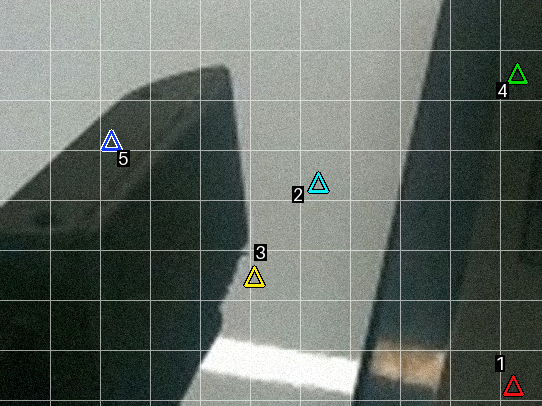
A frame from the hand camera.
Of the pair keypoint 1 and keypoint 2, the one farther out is keypoint 2.
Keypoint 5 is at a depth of 8.6 centimetres.
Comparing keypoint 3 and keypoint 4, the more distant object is keypoint 3.
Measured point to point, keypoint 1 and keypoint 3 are 6.4 centimetres apart.
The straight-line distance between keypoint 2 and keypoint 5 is 8.5 centimetres.
